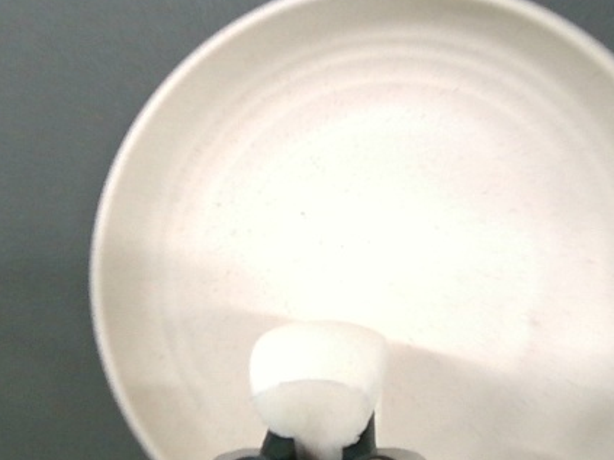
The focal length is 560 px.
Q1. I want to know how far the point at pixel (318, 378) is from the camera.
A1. 0.137 m

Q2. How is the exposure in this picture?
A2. It is overexposed in the middle, where bright light washes out the detail.

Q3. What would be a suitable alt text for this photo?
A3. A gripper holds a rounded white object over a pale round dish on a dark surface.

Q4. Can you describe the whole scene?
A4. A pale, round dish with faint concentric rings rests on a dark grey surface and runs out of the frame. At the bottom, dark gripper fingers hold a smooth, whitish object with a rounded top. Nothing else is clearly visible in the dish.

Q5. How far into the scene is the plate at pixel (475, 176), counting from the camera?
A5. 0.194 m

